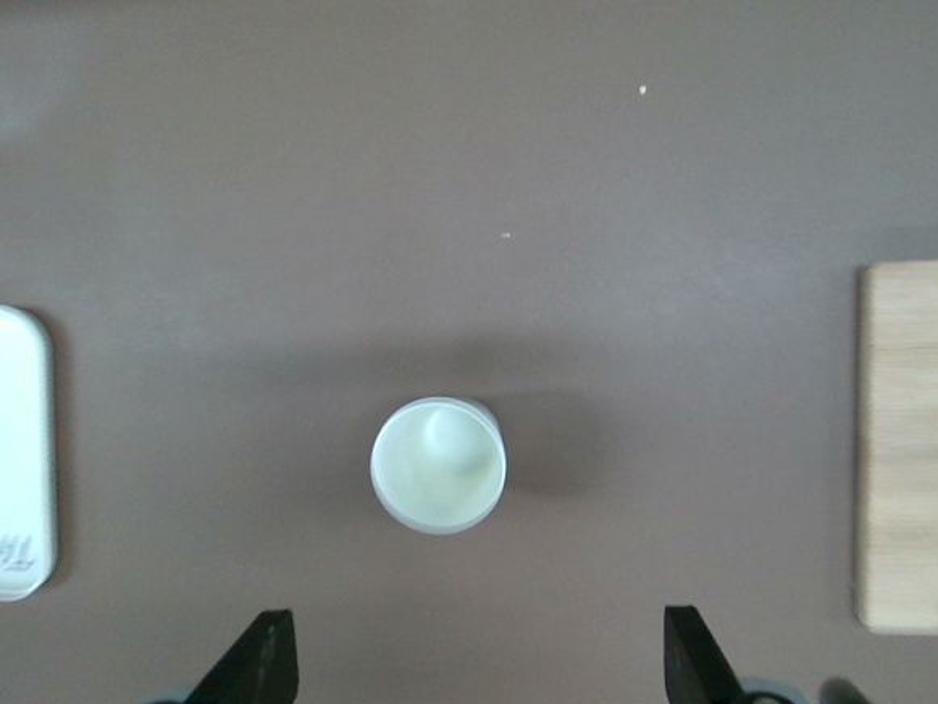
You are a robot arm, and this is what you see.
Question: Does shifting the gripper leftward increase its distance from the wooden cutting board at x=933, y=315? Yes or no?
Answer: Yes

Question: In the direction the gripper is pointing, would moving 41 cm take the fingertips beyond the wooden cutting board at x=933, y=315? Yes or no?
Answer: Yes

